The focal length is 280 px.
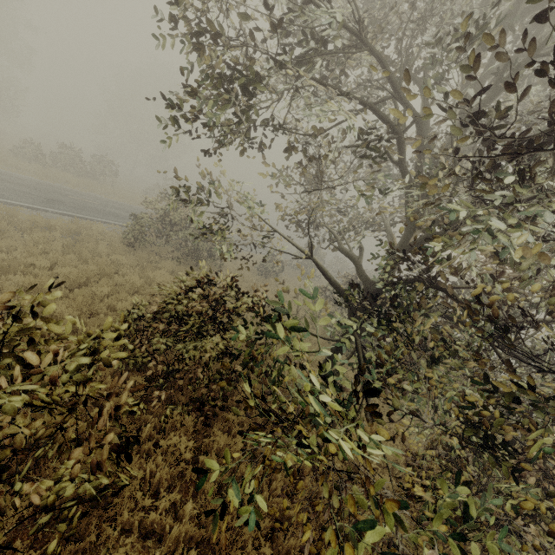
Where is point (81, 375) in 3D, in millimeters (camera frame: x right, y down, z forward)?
(-1631, 821, 2314)

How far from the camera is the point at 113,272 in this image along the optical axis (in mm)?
9945

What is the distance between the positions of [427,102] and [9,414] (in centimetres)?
852

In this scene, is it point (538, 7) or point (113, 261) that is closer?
point (538, 7)

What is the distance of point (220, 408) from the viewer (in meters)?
5.12

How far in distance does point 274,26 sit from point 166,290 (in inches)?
189

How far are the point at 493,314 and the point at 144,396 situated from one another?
19.8 ft

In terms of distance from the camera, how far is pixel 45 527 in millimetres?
3424

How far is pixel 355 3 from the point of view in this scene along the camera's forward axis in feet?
15.7

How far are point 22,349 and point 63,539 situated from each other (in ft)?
7.91

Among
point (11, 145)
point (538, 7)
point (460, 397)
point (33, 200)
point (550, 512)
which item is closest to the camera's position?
point (460, 397)

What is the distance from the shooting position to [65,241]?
1107 cm

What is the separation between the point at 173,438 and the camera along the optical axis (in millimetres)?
4637

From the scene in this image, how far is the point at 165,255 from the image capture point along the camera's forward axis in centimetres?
1425

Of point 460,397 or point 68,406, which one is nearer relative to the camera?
point 68,406

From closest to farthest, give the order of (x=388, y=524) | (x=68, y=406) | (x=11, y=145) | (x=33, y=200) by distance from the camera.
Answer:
(x=388, y=524)
(x=68, y=406)
(x=33, y=200)
(x=11, y=145)

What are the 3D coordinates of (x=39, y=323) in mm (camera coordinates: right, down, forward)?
(-2776, 541, 3236)

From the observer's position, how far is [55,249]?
33.1 feet

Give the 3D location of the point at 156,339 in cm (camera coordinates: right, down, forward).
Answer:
(-218, 112, 500)

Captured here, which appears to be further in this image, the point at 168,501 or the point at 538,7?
the point at 538,7

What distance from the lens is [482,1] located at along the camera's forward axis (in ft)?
20.2
